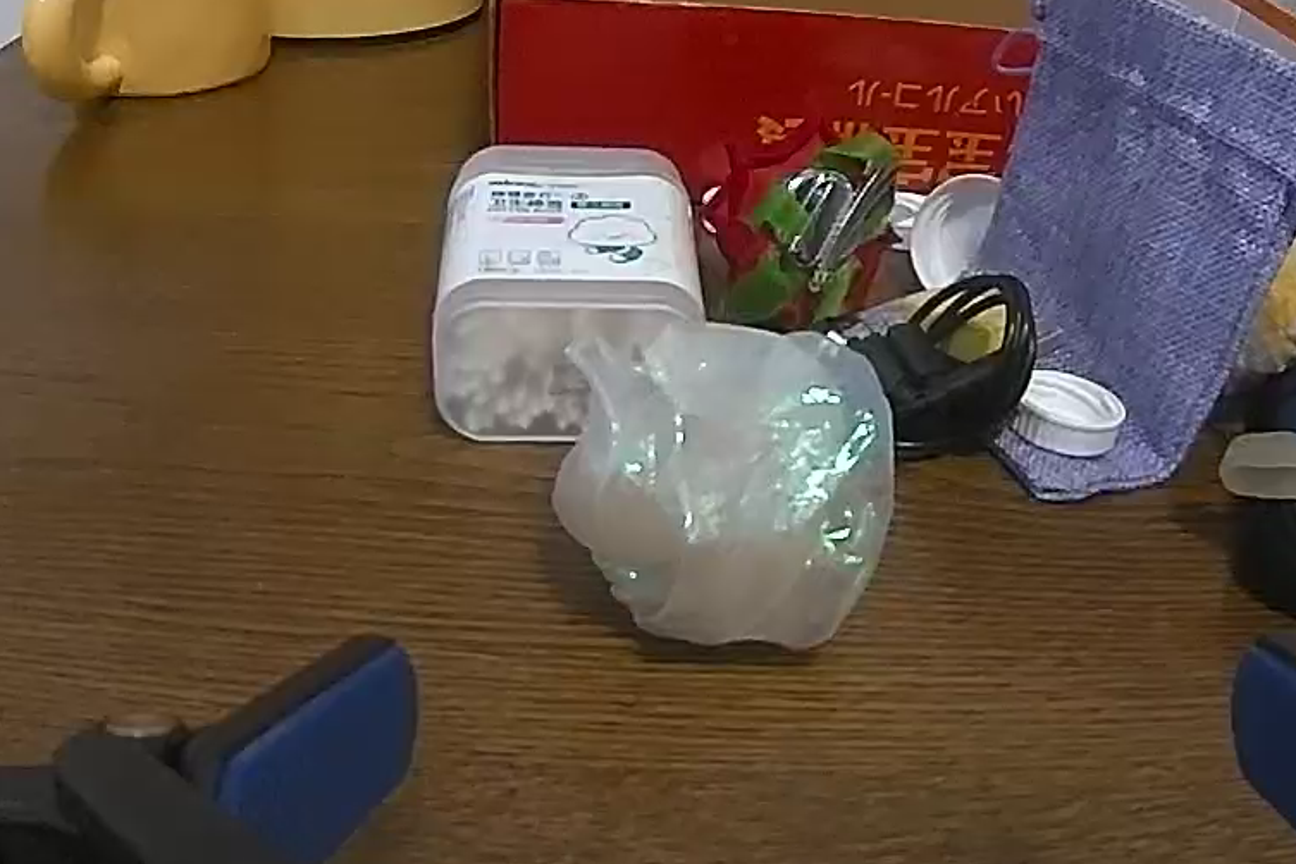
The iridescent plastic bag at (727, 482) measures 60mm across.
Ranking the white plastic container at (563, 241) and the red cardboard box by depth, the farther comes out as the red cardboard box.
